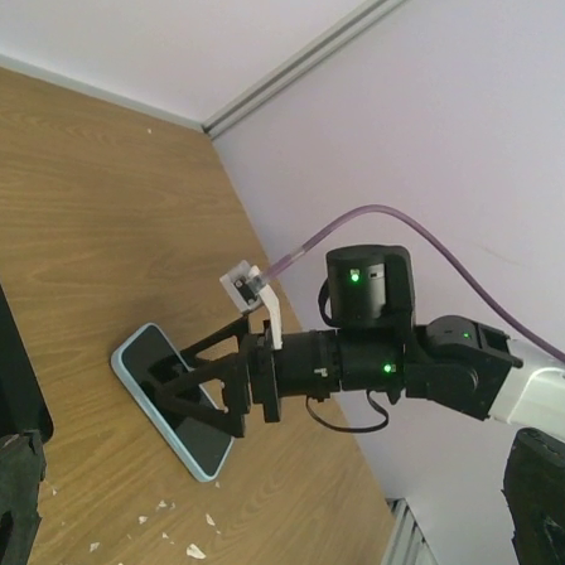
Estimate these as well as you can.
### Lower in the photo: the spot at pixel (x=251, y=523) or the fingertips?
The spot at pixel (x=251, y=523)

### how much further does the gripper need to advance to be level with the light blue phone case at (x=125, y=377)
Approx. 283mm

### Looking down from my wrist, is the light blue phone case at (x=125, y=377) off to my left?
Yes

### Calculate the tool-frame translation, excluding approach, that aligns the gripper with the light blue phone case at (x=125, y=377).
Left 125mm, down 187mm

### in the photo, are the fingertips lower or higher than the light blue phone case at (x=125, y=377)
Lower

